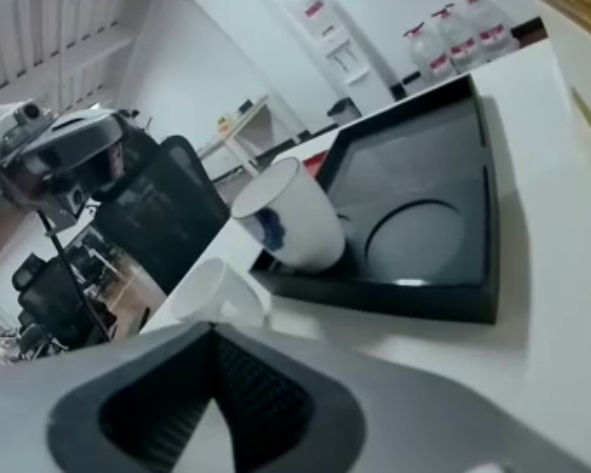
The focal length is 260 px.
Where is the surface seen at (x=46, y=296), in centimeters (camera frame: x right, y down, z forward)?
(-174.5, 52.7, 134.7)

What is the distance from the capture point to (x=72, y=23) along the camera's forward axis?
1533 millimetres

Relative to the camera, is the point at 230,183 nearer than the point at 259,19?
No

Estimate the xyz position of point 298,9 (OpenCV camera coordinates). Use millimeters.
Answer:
(134, -1789, 1673)

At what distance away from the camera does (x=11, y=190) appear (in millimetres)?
146

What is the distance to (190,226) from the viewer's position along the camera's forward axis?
0.927 meters

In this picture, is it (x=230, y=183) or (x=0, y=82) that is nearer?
(x=0, y=82)

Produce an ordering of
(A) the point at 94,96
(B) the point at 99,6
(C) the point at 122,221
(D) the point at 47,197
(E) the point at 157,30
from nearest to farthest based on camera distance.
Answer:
1. (D) the point at 47,197
2. (C) the point at 122,221
3. (B) the point at 99,6
4. (E) the point at 157,30
5. (A) the point at 94,96

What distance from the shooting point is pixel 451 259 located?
18.2 centimetres

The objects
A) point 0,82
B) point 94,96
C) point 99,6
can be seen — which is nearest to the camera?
point 0,82

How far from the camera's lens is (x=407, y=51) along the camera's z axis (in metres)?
1.872

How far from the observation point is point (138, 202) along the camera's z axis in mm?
867

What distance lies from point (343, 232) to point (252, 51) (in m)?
2.737

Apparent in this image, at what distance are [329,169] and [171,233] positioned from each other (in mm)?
741

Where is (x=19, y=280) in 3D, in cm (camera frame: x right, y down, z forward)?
(-194.8, 42.9, 124.7)

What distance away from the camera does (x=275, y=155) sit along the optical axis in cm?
344.9

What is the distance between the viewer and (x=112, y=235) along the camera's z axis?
2.885 ft

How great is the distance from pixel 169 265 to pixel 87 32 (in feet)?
10.941

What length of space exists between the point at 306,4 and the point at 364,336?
7.711 ft

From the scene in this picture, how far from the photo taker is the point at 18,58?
1247 millimetres

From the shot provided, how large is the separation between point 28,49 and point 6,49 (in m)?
0.275

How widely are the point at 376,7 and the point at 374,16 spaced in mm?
75

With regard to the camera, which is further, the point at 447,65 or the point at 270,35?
the point at 270,35
